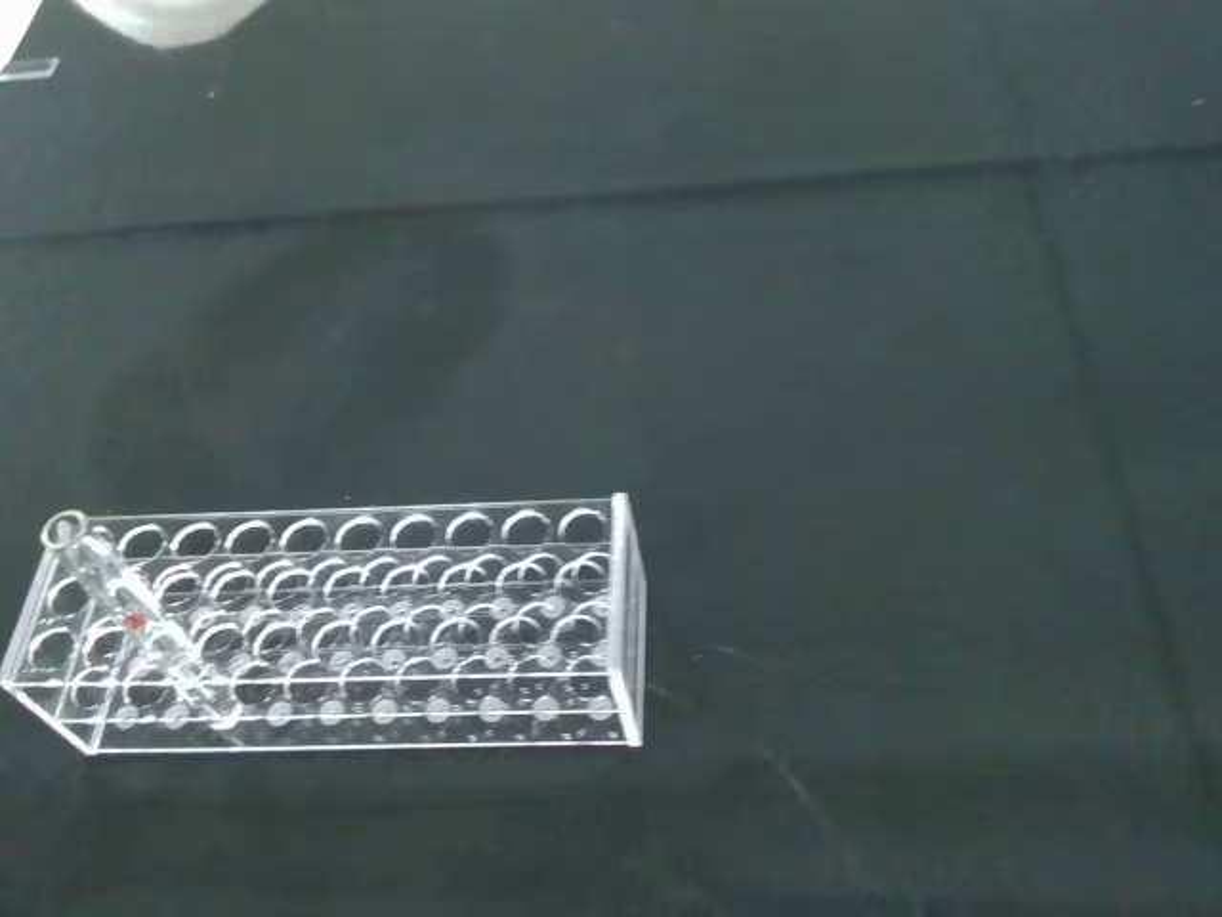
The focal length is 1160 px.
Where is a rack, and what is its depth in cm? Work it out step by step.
Location: (422, 640)
Edges: (13, 629), (645, 619)
Apparent size = sqrt((645 - 13)^2 + (629 - 619)^2) = 632 px
Real size: about 26.4 cm
Depth = focal length * real size / apparent size = 1160 * 26.4 / 632 = 48.5 cm
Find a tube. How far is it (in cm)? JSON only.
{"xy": [132, 619], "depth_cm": 45.9}
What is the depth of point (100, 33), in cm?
88.0
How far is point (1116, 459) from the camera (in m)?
0.556
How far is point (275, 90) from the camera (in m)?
0.811
